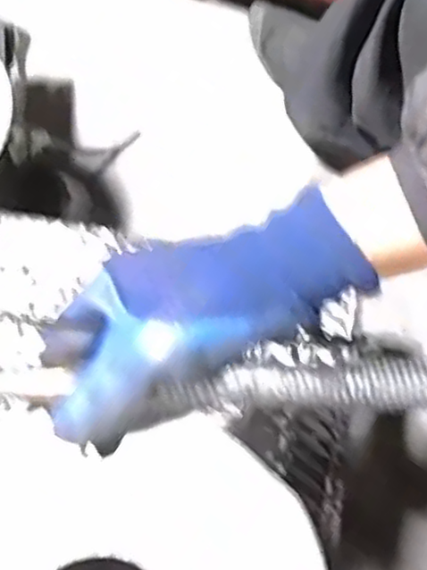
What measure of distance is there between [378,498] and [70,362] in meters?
0.44

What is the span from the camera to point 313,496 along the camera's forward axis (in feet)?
1.62

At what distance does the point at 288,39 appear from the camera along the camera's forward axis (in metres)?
0.75

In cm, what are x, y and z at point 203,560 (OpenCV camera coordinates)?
(-0.2, 10.9, 30.2)

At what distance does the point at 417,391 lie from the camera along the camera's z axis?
0.30 m

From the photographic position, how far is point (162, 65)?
818mm

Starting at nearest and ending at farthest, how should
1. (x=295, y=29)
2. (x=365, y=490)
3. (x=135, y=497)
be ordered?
(x=135, y=497), (x=365, y=490), (x=295, y=29)

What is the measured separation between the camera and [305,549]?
299mm

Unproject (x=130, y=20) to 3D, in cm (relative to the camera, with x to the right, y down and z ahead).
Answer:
(-10.2, -32.7, 83.7)

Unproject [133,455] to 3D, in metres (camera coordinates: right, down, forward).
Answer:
(-0.033, 0.072, 0.324)

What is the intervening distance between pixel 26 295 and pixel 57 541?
0.869 feet

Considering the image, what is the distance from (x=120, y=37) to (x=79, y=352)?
61.2cm

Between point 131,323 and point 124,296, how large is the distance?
1.3 centimetres

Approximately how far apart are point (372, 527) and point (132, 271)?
47.0 centimetres

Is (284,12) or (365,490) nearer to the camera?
(365,490)

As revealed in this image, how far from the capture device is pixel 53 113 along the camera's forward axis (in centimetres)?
81.5

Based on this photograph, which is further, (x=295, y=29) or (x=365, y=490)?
(x=295, y=29)

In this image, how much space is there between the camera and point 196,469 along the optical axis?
31.5 centimetres

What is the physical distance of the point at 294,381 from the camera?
0.997 ft

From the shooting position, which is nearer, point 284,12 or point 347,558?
point 347,558

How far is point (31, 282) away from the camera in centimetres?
55.3

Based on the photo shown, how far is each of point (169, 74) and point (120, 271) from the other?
559 millimetres

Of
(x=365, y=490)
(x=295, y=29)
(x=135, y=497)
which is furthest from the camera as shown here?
(x=295, y=29)
